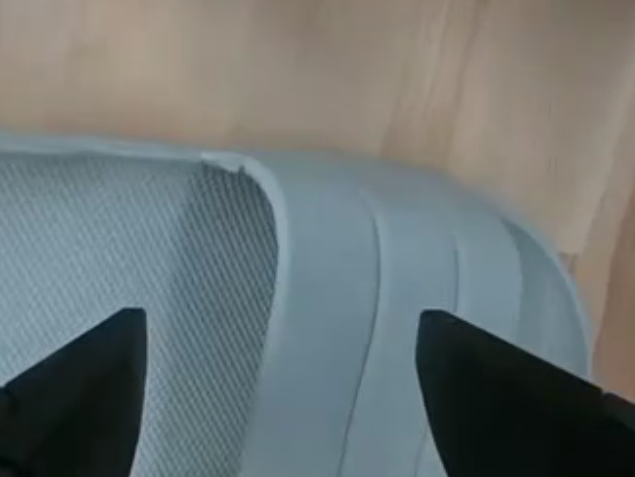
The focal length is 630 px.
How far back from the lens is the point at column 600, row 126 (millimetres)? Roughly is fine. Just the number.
223

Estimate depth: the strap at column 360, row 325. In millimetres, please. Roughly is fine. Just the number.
132

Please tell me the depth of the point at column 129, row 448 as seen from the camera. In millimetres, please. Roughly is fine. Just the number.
91

